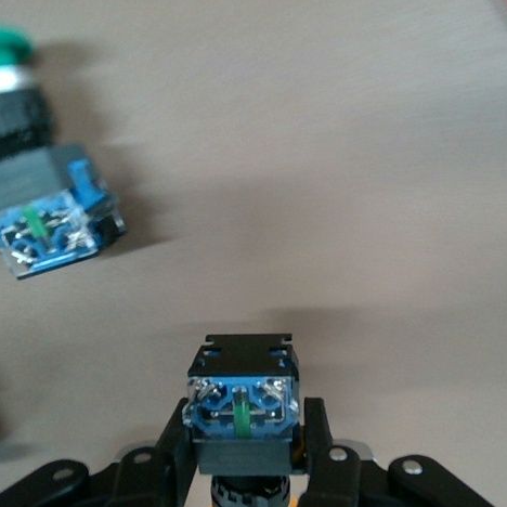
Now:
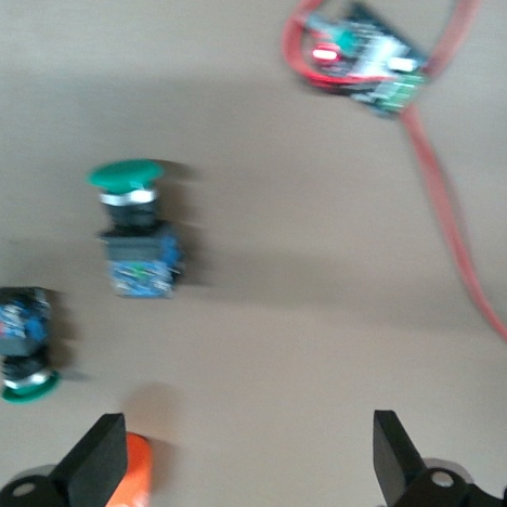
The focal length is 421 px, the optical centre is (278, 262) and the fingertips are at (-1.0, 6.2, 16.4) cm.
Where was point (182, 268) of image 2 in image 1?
[114, 215]
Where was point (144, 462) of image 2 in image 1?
out of view
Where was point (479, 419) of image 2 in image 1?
out of view
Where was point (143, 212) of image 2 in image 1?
[13, 110]
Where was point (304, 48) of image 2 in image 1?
out of view
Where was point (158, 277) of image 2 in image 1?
[71, 224]
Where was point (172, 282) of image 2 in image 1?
[99, 233]
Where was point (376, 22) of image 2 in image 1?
out of view
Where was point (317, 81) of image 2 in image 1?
out of view
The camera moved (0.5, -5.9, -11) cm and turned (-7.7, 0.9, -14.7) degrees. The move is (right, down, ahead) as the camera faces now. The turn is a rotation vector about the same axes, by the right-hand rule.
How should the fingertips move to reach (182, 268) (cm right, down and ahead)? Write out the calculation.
Same point in image 1: (114, 215)
Lens distortion: small
With the camera's turn undone = (114, 215) rotated by (7.7, -0.9, 14.7) degrees = (126, 114)
Parallax in y = 114 - 268 = -154 px
Pixels from centre = 114 - 262 = -148 px
Depth = (focal length * move down - pixels from centre * move ahead) / parallax = (421 * (-5.9) - (-148) * (-11)) / (-154) = (-2483.9 - 1628) / (-154) = -4111.9 / (-154) = 26.7 cm
Right of the camera = (x - centre x) * depth / focal length = (182 - 278) * 26.7 / 421 = -6.1 cm
Down from the camera = (y - centre y) * depth / focal length = (268 - 262) * 26.7 / 421 = 0.4 cm
Offset = (right, down, depth) - fingertips = (-6.1, 0.4, 26.7) - (-1.0, 6.2, 16.4) = (-5.1, -5.8, 10.3) cm
Is that point where the fingertips would close? no
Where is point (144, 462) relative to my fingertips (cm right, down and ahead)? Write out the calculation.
Same point in image 1: out of view, so can't triangulate
Depth by eye: about 32.2 cm
Right of the camera = (x - centre x) * depth / focal length = (144 - 278) * 32.2 / 421 = -10.2 cm
Down from the camera = (y - centre y) * depth / focal length = (462 - 262) * 32.2 / 421 = 15.3 cm
Offset = (right, down, depth) - fingertips = (-10.2, 15.3, 32.2) - (-1.0, 6.2, 16.4) = (-9.2, 9.1, 15.8) cm
Is that point where the fingertips would close? no
